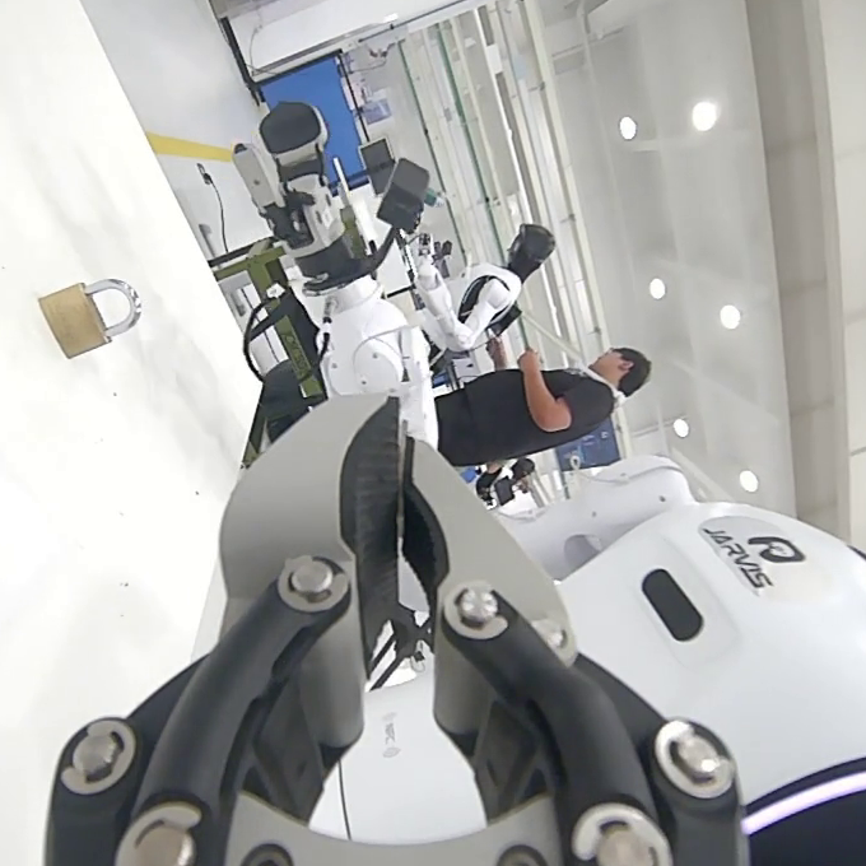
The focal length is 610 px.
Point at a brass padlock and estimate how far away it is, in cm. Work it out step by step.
Pixel: (78, 327)
Edge pixels: (82, 284), (106, 342)
Apparent size = √((106 − 82)² + (342 − 284)²) = 63 px
Physical size ≈ 4.2 cm
Depth = focal length × physical size / apparent size = 610 × 4.2 / 63 = 40.7 cm
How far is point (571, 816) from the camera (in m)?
0.06
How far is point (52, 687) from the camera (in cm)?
30.8
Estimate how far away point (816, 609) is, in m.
0.36
